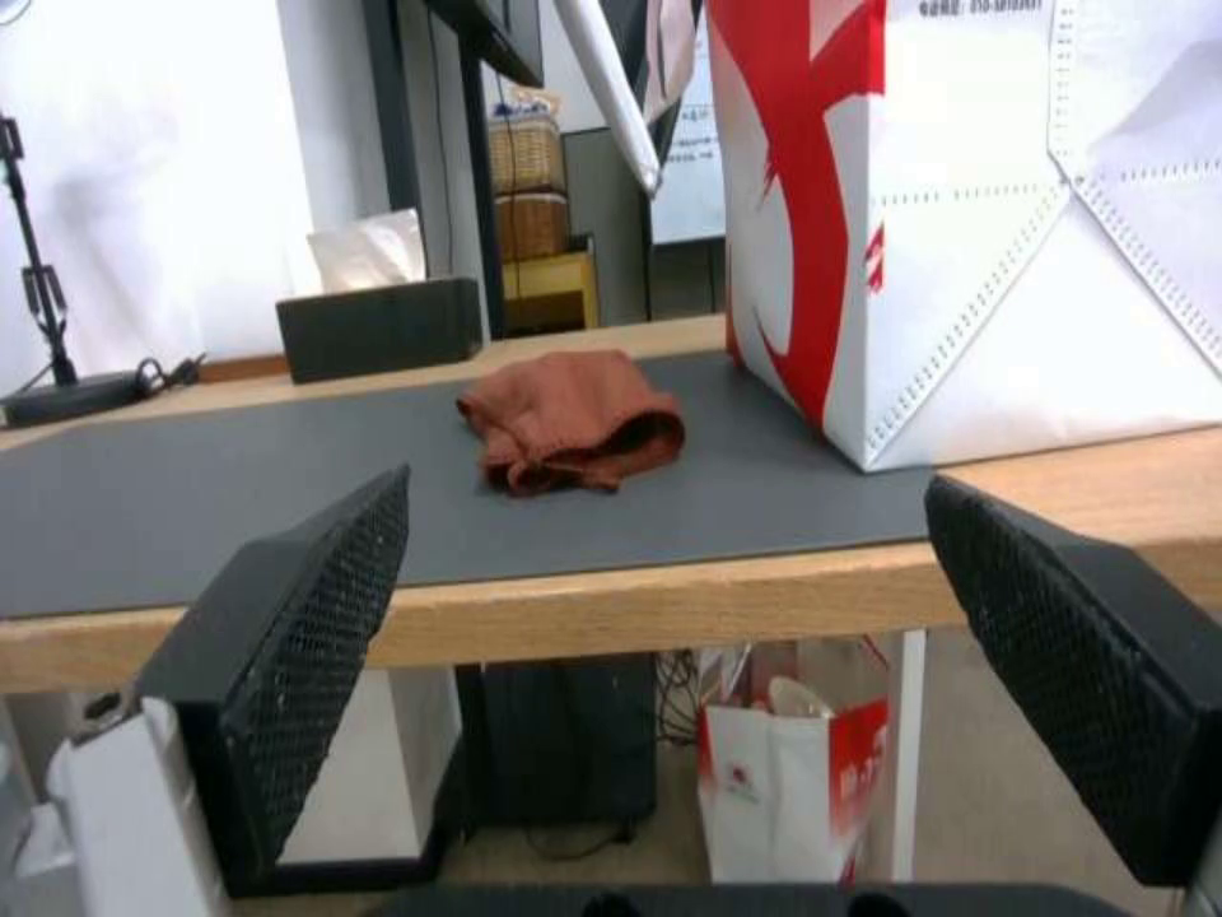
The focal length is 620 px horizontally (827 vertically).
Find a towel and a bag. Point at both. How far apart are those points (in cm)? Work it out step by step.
Towel: pixel (568, 419), depth ≈ 34.3 cm
Bag: pixel (982, 217), depth ≈ 28.1 cm
Offset in the image plane ≈ 20.4 cm
Depth offset = 34.3 − 28.1 = 6.2 cm
Straight-line distance = √(offset in the image plane² + depth offset²) = √(20.4² + 6.2²) = 21.3 cm
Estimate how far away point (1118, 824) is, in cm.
8.0
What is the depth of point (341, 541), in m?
0.095
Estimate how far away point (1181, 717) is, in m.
0.070
